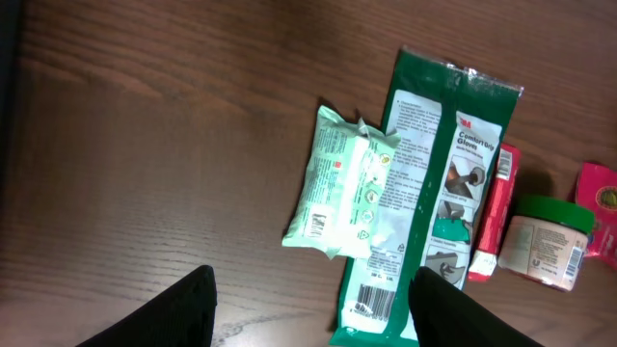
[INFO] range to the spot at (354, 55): 31 cm
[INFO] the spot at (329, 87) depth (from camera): 30 cm
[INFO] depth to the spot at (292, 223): 29 cm
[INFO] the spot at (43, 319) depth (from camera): 25 cm
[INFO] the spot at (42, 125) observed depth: 25 cm
